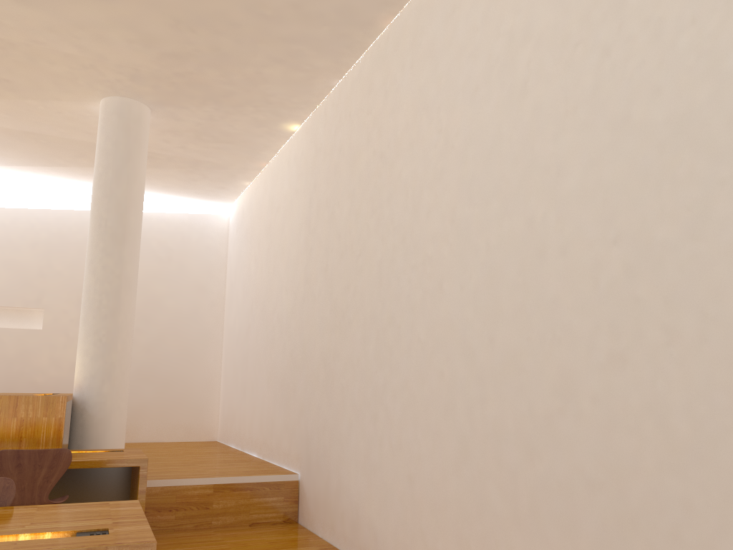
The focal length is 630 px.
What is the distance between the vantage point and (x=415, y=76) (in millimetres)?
3762

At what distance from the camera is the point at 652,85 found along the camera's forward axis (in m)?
2.09

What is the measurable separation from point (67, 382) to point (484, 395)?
21.8 feet

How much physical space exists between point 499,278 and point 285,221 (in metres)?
3.70

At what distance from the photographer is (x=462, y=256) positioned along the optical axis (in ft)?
10.2

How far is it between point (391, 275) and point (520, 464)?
1.57 m

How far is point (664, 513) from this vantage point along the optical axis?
1.91m

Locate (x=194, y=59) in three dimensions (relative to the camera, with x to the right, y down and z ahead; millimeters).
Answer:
(-1314, -1642, 4844)

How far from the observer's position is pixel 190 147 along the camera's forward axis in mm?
6679

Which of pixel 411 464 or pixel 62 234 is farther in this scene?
pixel 62 234

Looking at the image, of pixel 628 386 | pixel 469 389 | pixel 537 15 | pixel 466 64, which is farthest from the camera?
pixel 466 64

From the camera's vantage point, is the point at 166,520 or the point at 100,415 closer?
the point at 166,520

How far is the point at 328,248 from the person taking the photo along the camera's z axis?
16.3 ft

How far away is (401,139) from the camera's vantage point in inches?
152

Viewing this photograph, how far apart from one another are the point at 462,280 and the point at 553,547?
125cm

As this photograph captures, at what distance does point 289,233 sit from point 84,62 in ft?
7.29

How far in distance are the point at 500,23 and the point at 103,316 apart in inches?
152

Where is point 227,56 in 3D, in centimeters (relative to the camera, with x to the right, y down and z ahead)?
(-104, -164, 476)

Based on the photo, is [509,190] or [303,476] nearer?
[509,190]

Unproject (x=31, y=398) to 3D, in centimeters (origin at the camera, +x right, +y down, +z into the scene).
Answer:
(-238, 88, 450)

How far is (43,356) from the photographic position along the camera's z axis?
7.82m

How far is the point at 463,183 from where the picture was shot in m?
3.15

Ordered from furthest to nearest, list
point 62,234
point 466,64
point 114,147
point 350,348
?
point 62,234 → point 114,147 → point 350,348 → point 466,64
